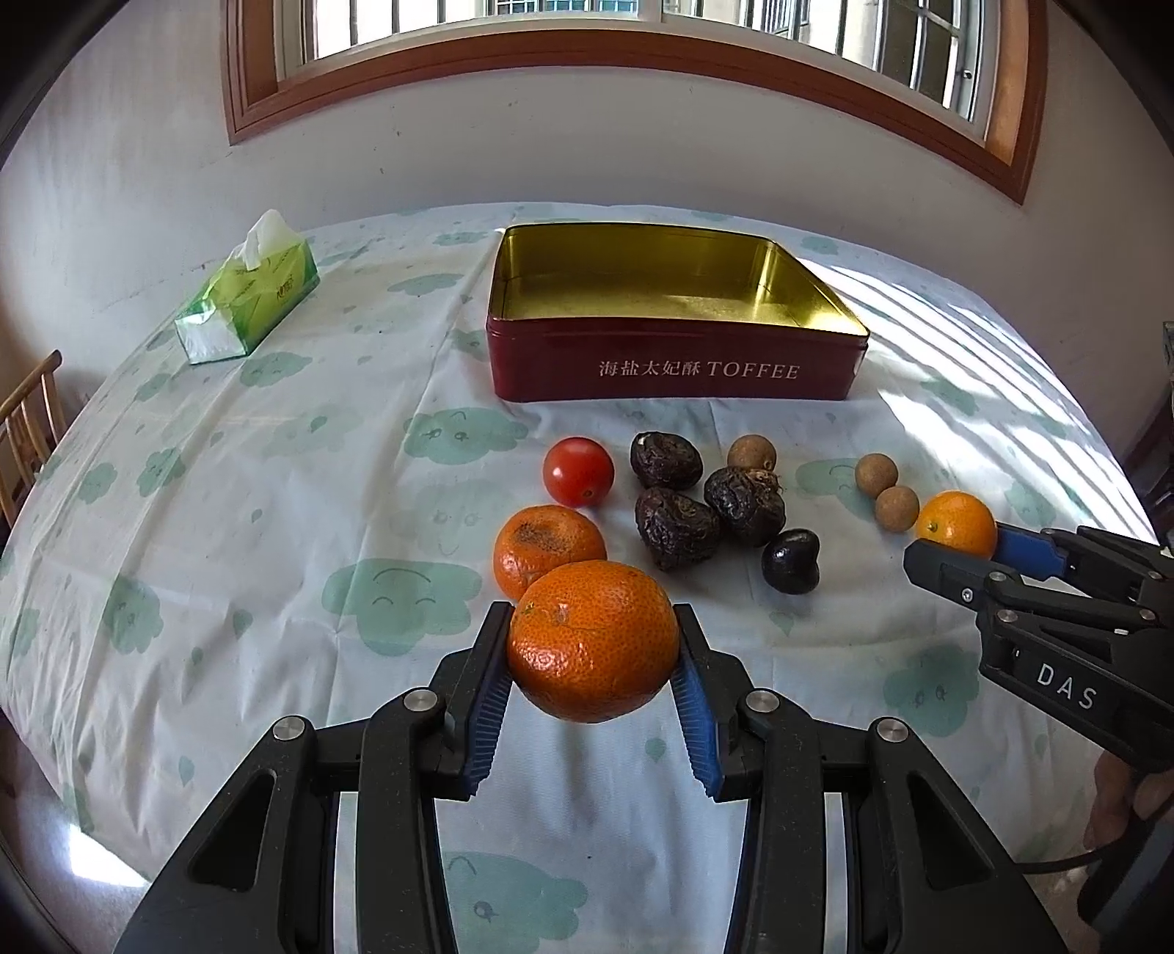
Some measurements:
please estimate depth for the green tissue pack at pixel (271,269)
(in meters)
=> It's roughly 0.296 meters from the lens.
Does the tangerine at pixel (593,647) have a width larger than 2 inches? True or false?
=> False
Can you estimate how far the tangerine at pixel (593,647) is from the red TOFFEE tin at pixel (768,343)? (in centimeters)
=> Somewhere around 20.8 centimeters.
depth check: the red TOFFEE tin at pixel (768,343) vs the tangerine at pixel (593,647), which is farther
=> My answer is the red TOFFEE tin.
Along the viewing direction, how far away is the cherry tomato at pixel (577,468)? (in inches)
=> The depth is 7.4 inches.
